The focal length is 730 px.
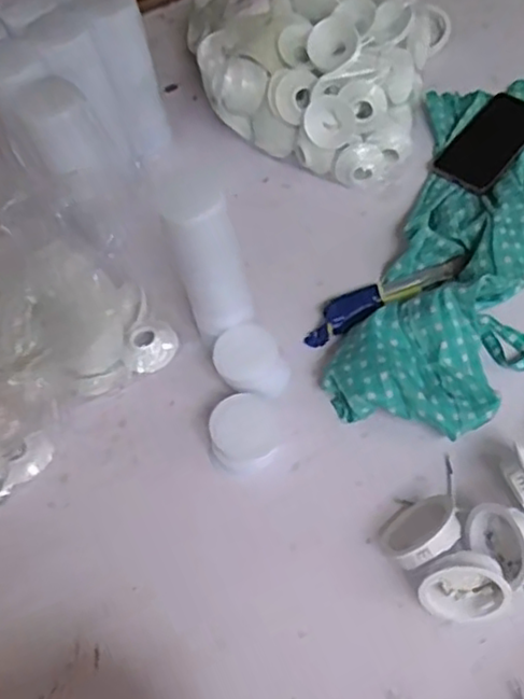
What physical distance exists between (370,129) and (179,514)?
473mm

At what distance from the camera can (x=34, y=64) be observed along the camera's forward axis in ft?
2.562

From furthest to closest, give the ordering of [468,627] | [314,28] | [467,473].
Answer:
[314,28] → [467,473] → [468,627]

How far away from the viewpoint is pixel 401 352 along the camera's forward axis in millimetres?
683

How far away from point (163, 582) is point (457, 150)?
1.947 feet

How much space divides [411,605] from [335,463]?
147mm

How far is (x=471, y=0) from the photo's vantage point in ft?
3.360

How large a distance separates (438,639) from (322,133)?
570mm

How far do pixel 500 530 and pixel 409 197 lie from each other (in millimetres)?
421

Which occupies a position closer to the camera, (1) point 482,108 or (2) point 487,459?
(2) point 487,459

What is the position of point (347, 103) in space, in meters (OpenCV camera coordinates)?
(0.100, -0.277, 0.830)

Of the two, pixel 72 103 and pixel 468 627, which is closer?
pixel 468 627

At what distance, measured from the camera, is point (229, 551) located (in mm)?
647

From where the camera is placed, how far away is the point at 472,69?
96.5 cm

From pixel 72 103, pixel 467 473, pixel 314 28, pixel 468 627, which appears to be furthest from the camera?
pixel 314 28

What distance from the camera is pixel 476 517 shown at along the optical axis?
593 mm

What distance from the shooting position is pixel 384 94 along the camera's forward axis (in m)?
0.830

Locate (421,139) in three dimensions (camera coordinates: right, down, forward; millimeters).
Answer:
(197, -255, 881)

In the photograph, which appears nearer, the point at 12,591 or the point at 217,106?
the point at 12,591

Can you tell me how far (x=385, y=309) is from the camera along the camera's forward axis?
711mm

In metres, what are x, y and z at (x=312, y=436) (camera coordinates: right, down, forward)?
(0.050, 0.083, 0.690)

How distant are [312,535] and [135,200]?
15.06 inches

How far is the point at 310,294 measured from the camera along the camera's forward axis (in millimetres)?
806
